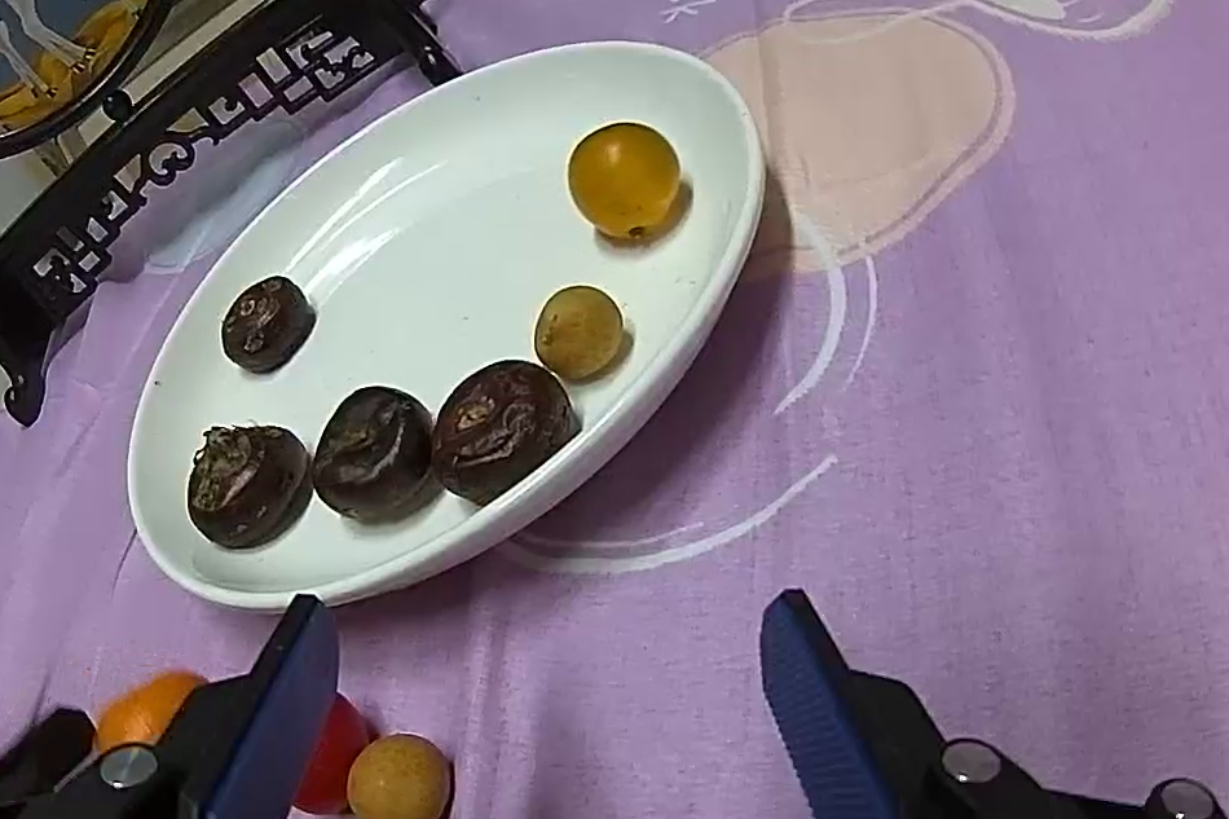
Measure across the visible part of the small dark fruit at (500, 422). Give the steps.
Actual size ≈ 4.0 cm
Edge pixels: (436, 474), (555, 379)
Apparent size = √((555 - 436)² + (474 - 379)²) = 152 px
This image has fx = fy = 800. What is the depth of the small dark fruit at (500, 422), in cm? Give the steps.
Distance from the camera = focal length · actual size / apparent size = 800 · 4.0 / 152 = 21.1 cm
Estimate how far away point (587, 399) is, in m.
0.222
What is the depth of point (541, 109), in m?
0.323
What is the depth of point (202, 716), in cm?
8.6
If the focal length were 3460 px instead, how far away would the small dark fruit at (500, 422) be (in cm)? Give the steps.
Distance from the camera = focal length · actual size / apparent size = 3460 · 4.0 / 152 = 91.1 cm
